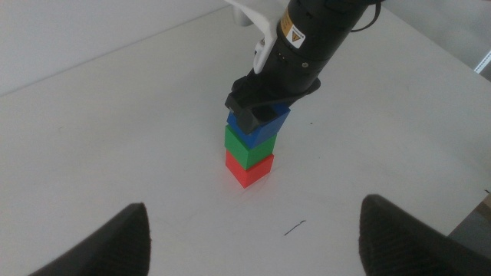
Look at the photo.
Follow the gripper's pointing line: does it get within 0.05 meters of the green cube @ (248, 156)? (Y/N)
N

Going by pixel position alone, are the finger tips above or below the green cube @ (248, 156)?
below

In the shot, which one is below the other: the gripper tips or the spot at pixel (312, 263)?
the spot at pixel (312, 263)

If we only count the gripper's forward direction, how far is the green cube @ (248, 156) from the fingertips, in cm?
31 centimeters

